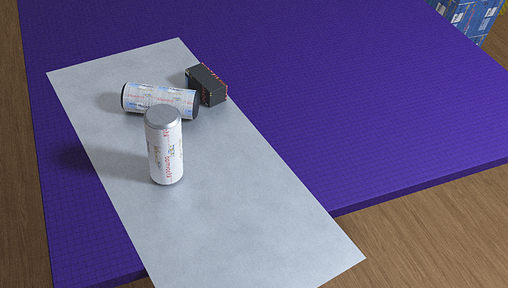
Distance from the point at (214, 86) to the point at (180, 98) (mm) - 76 mm
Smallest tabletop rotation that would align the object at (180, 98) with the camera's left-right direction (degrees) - 5°
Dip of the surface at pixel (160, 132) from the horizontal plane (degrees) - 90°
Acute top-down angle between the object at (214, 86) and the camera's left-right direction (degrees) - 51°
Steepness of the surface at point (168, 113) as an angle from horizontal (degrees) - 0°
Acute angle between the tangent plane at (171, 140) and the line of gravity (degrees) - 0°
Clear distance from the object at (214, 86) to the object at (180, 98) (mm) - 14 mm
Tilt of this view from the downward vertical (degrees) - 43°
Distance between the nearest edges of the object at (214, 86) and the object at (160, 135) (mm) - 147 mm
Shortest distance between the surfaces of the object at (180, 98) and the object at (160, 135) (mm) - 91 mm
